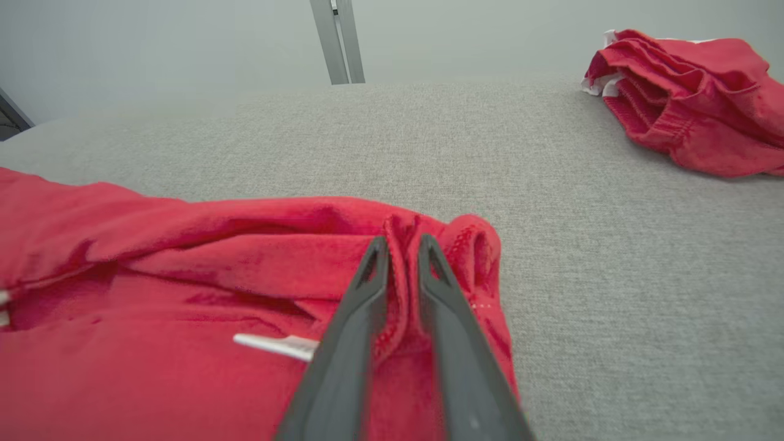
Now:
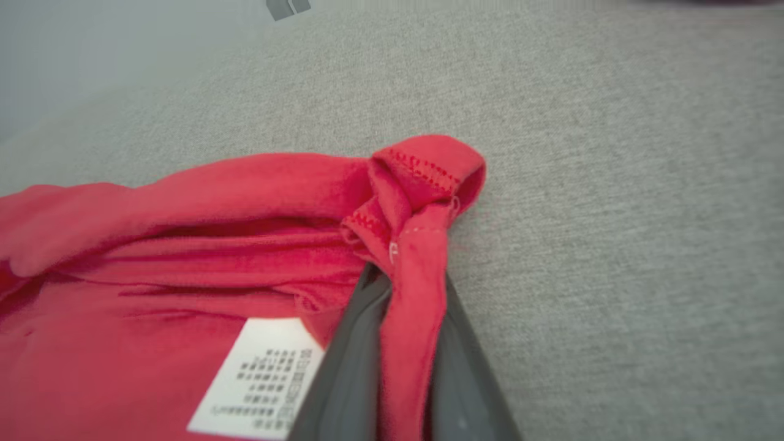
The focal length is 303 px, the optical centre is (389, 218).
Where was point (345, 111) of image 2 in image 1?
[400, 190]
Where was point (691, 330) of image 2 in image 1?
[640, 419]
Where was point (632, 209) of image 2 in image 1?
[609, 321]
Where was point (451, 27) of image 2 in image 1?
[491, 142]
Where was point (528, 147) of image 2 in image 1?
[540, 256]
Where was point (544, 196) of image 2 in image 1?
[548, 297]
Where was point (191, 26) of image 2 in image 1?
[256, 63]
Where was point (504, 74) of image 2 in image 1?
[528, 193]
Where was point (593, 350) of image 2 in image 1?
[569, 420]
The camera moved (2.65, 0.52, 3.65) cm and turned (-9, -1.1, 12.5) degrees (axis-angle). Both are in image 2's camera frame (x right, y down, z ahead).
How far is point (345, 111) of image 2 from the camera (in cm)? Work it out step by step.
Match in image 1: (400, 190)
Lens distortion: small
Without the rotation = (400, 190) rotated by (9, 1.1, -12.5) degrees = (394, 139)
Disparity in x = 394 − 345 = 49 px
Pixels from centre = 394 − 389 = 5 px
Depth = (focal length × move right − pixels from centre × move ahead) ÷ disparity = (303 × 2.65 − 5 × 3.65) ÷ 49 = (802.95 − 18.25) ÷ 49 = 784.7 ÷ 49 = 16.0 cm
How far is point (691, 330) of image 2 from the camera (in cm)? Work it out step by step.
Match in image 1: (640, 419)
Lens distortion: too large to triangulate
Depth by eye ≈ 7.6 cm
